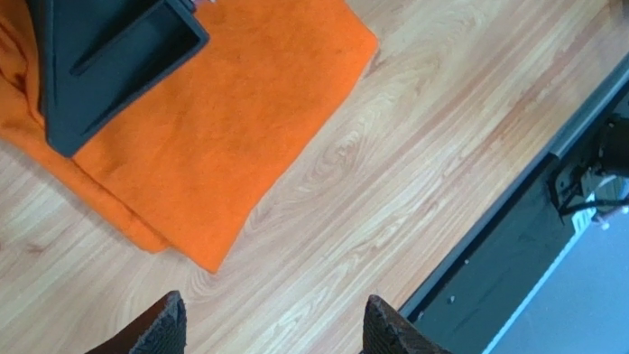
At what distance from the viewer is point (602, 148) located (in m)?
0.648

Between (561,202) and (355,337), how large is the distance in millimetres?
295

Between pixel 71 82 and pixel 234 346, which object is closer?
pixel 71 82

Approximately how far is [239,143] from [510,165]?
0.328 meters

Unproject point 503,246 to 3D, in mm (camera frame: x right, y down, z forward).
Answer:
(187, 70, 594)

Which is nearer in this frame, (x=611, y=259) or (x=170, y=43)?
(x=170, y=43)

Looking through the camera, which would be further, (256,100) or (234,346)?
(234,346)

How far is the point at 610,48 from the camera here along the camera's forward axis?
2.132 feet

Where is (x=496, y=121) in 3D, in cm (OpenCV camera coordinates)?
(16.3, -4.9, 54.5)

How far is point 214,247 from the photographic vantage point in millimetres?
351

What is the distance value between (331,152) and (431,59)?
118mm

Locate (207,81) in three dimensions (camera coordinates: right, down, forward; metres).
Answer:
(-0.058, -0.051, 0.319)

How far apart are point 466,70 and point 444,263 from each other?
172 mm

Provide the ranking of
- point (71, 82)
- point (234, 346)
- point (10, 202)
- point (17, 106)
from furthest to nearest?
point (234, 346)
point (10, 202)
point (17, 106)
point (71, 82)

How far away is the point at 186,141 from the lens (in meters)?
0.319

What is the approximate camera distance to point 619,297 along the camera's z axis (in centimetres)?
81.7

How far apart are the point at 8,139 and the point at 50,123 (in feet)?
0.195

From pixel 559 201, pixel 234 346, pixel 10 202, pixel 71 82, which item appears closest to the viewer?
pixel 71 82

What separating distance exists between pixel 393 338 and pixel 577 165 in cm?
58.9

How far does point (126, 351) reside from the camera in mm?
99

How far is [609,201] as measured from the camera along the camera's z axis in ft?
2.207

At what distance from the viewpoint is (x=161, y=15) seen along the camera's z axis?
9.12 inches

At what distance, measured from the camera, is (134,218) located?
0.317 meters
